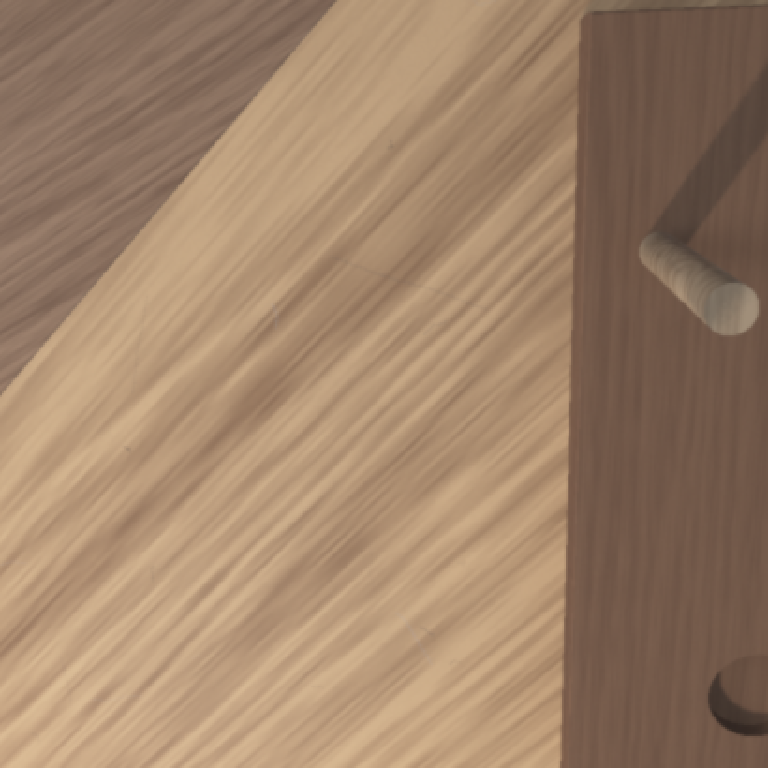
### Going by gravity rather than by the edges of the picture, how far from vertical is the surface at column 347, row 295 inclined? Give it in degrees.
Approximately 90°.

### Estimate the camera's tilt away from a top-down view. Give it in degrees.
Approximately 17°.

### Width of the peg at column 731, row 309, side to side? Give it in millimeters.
Approximately 9 mm.

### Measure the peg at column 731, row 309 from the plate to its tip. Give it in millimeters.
Approximately 69 mm.

